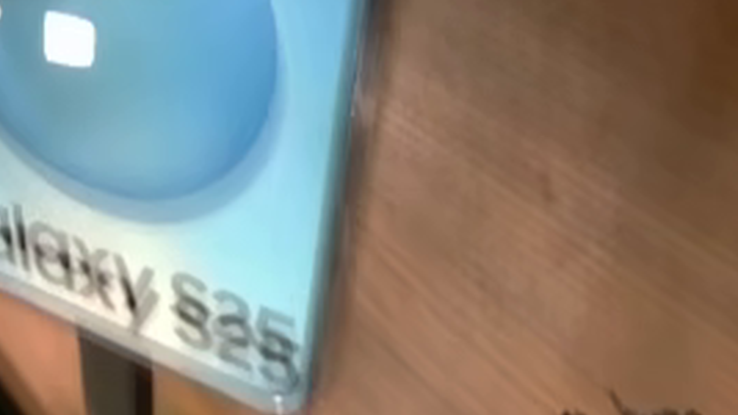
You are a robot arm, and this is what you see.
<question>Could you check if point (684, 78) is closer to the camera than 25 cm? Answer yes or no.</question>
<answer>Yes.</answer>
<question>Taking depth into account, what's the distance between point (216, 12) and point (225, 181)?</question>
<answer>2.1 cm.</answer>
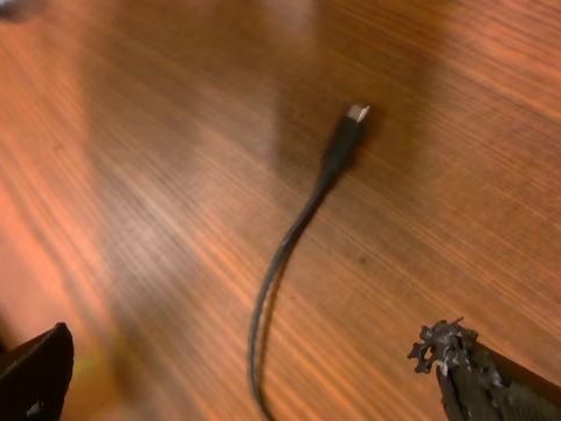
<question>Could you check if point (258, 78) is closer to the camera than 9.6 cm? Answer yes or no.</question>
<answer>No.</answer>
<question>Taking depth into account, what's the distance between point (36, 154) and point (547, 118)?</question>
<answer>31.8 cm.</answer>
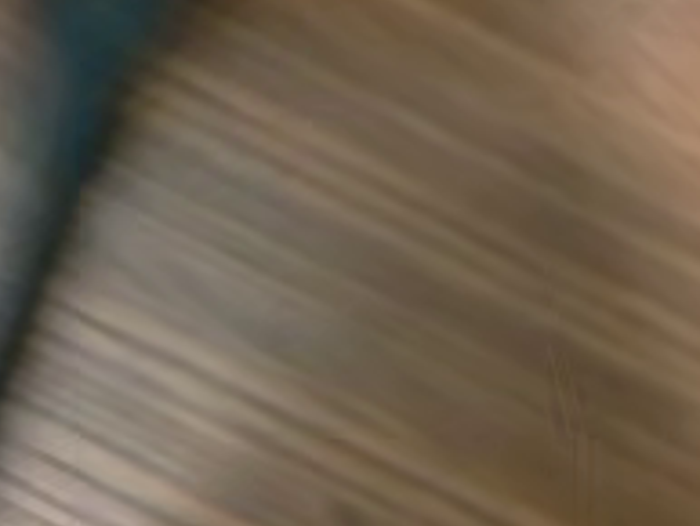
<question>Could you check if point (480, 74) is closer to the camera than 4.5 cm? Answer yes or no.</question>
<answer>No.</answer>
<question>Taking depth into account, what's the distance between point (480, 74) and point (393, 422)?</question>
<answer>3.0 cm.</answer>
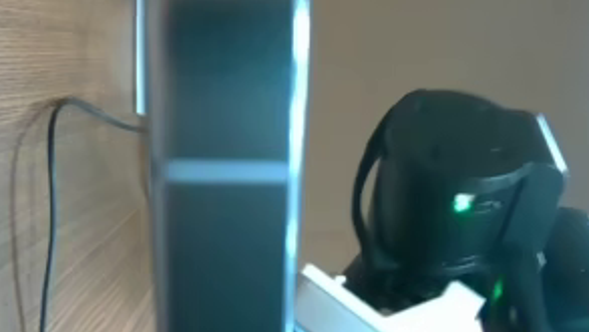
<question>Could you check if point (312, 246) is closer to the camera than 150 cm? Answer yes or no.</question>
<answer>Yes.</answer>
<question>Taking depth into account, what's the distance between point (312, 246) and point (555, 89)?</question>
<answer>44.7 cm.</answer>
